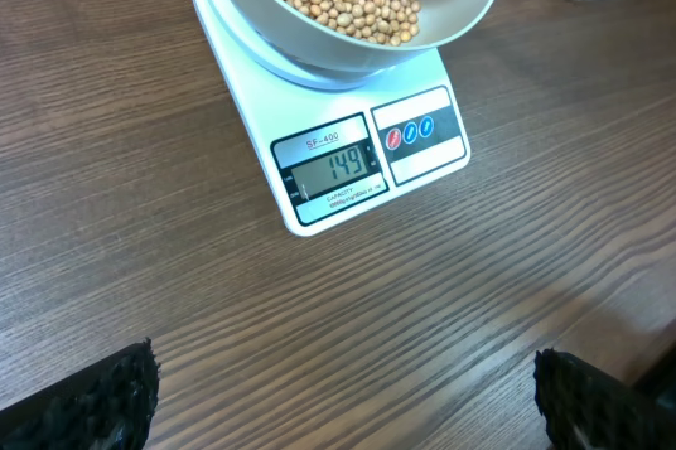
Input: How would you describe where the scale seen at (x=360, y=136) is, relative to the fingers, on all three gripper axes?
Output: right 0.3 centimetres, up 0.6 centimetres, forward 19.5 centimetres
